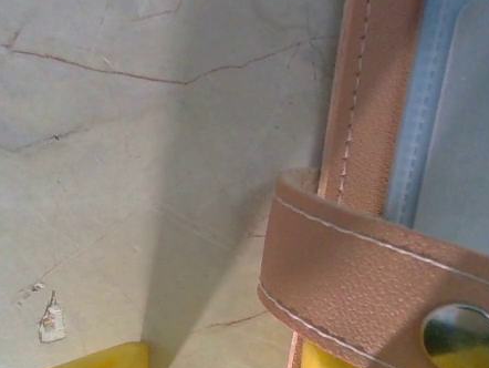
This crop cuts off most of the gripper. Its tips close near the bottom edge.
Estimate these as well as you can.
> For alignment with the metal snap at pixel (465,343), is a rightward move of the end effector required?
Yes.
